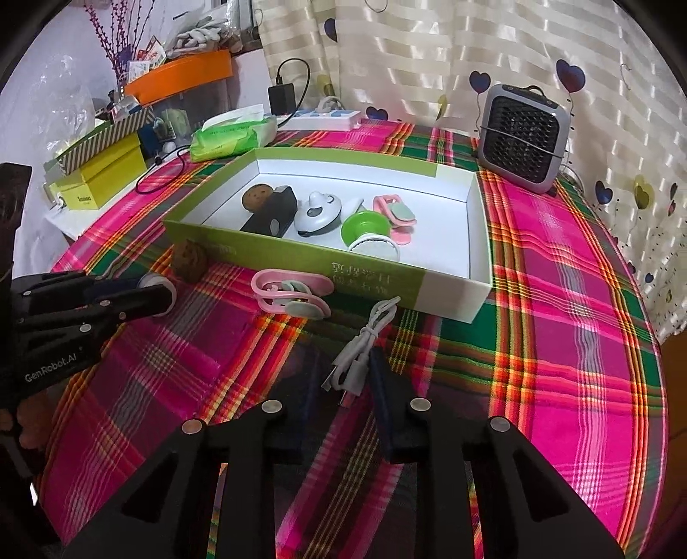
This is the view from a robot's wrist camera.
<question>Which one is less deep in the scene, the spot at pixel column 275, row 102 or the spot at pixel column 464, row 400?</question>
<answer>the spot at pixel column 464, row 400</answer>
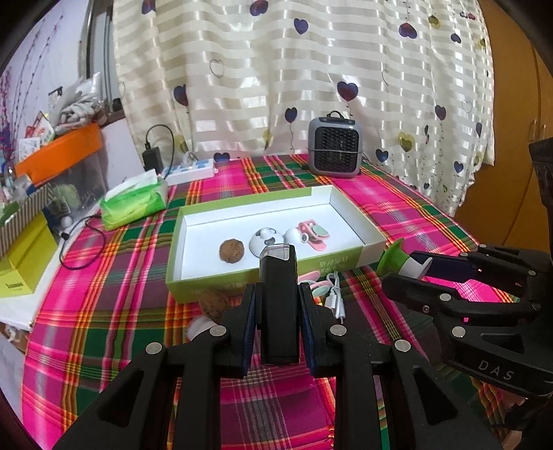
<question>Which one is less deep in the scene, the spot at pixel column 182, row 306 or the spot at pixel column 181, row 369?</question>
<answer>the spot at pixel column 181, row 369</answer>
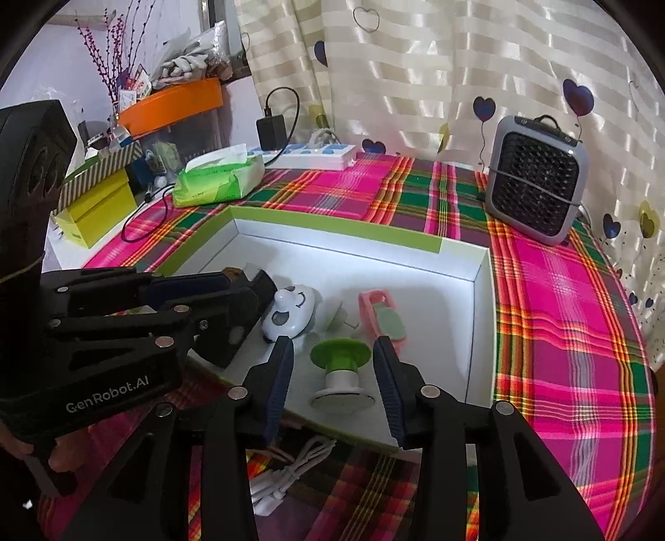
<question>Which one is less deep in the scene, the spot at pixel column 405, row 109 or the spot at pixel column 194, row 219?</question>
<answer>the spot at pixel column 194, row 219</answer>
